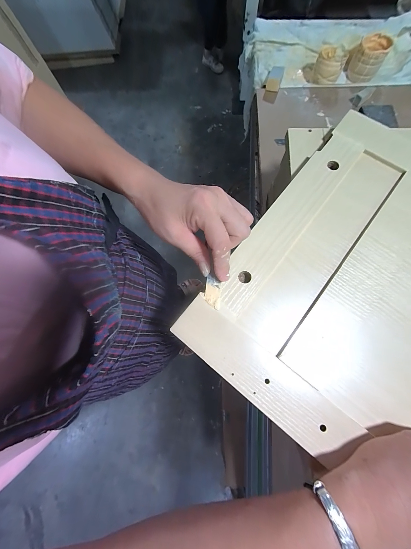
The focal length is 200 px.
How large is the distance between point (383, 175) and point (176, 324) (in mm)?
321

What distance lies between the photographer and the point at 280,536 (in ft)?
0.465

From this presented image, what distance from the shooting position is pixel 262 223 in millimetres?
248

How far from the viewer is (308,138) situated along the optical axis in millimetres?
294

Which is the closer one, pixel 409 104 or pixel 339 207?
pixel 339 207

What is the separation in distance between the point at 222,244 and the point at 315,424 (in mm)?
194

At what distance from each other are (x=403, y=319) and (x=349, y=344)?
0.068 m

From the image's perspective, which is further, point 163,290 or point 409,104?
point 409,104

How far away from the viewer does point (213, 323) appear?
224 mm

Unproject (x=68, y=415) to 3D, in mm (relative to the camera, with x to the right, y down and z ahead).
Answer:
(-123, 127, 183)

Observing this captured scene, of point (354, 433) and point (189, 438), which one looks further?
point (189, 438)

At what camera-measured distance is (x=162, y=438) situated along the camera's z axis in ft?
3.781

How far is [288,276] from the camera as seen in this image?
0.240 meters

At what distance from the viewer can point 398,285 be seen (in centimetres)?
23.0

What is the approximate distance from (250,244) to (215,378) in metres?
1.129

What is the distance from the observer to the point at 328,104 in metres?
0.499

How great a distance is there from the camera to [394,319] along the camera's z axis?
0.221 meters

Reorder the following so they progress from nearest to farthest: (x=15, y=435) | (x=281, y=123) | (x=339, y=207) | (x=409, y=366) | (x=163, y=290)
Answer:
(x=15, y=435), (x=409, y=366), (x=339, y=207), (x=163, y=290), (x=281, y=123)

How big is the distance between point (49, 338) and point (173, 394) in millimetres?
1225

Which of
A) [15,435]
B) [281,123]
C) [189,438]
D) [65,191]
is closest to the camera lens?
[15,435]

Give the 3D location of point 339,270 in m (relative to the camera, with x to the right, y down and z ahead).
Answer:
(0.153, -0.005, 0.234)

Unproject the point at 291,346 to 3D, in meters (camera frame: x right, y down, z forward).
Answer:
(0.090, 0.075, 0.214)

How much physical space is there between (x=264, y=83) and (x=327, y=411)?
0.709 m
